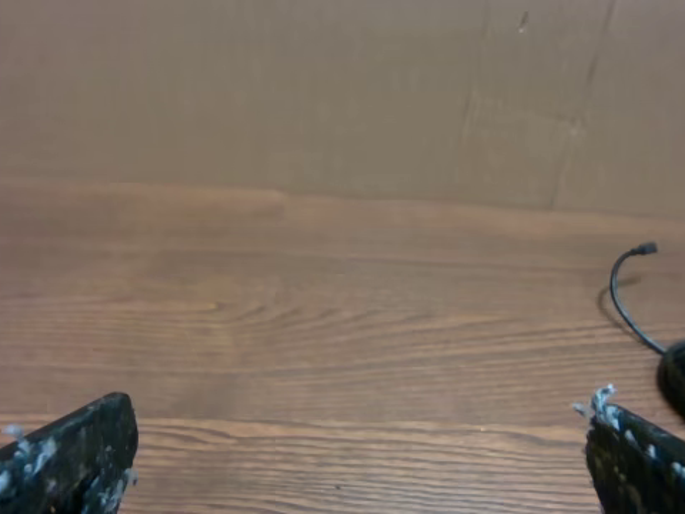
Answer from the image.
Q: What's the distance to the spot at column 26, row 147 from the camera position in cm?
A: 59.4 centimetres
Q: Find out if the spot at column 631, row 214 is farther than 40 centimetres from the camera
A: yes
Q: From the spot at column 26, row 147, how far is the spot at column 682, row 252 in cm?
A: 81.6 centimetres
Q: What's the camera's distance to the spot at column 267, row 490 in cm?
A: 25.5 centimetres
Q: Is it the spot at column 358, row 457 or the spot at column 166, row 112 that's farther from the camera?
A: the spot at column 166, row 112
Q: how far away is the spot at column 267, row 490 from the spot at column 358, row 457
Answer in cm.
A: 5.5 centimetres
Q: The spot at column 682, row 252 is how far from the camera in cm?
A: 53.3 centimetres
